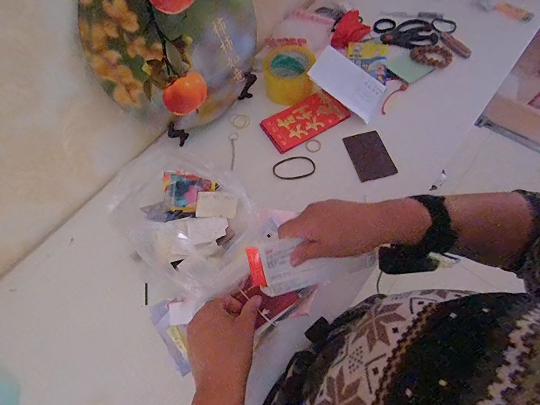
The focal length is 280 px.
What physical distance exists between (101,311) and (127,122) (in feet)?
1.080

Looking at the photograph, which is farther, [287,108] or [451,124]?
[451,124]

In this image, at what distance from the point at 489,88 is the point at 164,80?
72.6cm

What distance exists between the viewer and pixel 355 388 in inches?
8.78

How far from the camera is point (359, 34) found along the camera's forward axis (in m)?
0.669

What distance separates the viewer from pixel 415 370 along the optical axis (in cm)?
19.9

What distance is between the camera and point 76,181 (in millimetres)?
523

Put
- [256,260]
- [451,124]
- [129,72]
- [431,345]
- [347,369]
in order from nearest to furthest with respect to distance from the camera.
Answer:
1. [431,345]
2. [347,369]
3. [256,260]
4. [129,72]
5. [451,124]

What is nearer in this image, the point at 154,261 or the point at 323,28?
the point at 154,261

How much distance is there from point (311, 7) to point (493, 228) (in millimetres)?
658

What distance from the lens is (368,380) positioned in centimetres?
21.9

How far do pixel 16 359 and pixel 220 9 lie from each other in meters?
0.642

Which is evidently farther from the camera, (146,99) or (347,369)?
(146,99)

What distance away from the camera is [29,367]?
1.396 ft

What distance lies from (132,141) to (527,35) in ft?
3.126

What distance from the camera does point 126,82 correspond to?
0.443 meters

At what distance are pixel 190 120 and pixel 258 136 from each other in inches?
5.49

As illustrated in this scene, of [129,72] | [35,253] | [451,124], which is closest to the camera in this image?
[129,72]

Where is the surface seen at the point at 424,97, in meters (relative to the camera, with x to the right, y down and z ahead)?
(0.381, -0.260, 0.696)

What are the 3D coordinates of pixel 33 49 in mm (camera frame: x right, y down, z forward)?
(-303, -196, 360)

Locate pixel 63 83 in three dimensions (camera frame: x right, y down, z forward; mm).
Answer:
(-299, -173, 408)

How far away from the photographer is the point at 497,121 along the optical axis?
0.694 m

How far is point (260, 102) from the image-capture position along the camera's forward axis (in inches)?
24.12
